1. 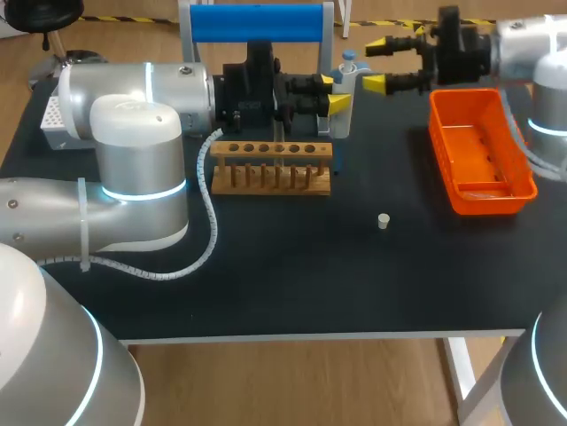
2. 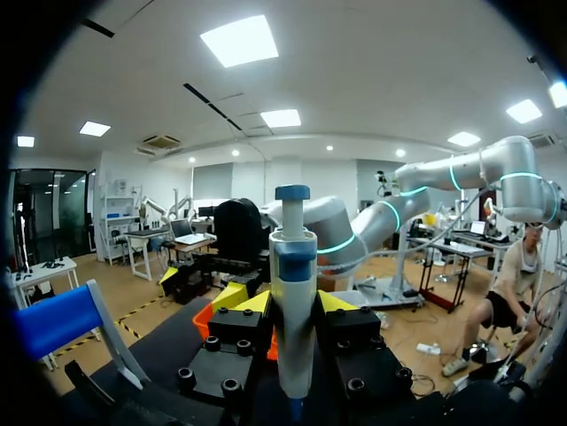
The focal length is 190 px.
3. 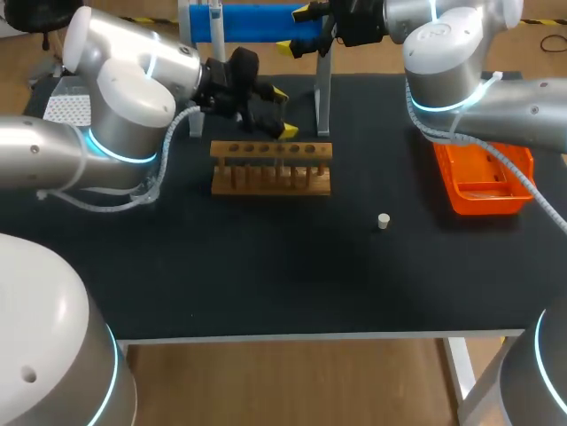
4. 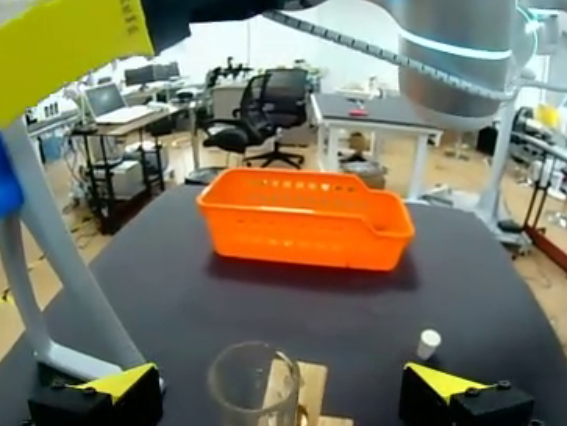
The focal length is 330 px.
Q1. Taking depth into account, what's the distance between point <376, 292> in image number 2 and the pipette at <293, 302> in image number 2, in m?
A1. 2.33 m

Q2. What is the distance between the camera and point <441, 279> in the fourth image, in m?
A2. 0.43 m

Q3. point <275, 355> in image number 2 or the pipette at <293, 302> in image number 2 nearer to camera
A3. The pipette at <293, 302> in image number 2

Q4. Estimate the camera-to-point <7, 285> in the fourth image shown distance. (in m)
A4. 1.49 m

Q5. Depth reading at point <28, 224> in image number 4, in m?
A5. 0.18 m

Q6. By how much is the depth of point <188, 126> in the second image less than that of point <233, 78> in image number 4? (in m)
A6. 1.45 m

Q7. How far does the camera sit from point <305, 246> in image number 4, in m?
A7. 0.44 m

